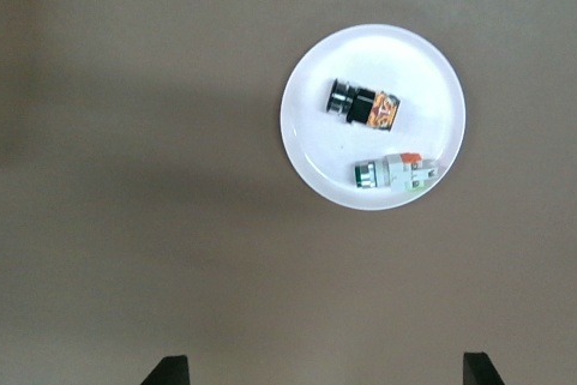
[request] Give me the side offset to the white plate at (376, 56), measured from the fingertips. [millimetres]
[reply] 33 millimetres right.
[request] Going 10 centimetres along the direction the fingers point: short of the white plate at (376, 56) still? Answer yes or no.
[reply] Yes.
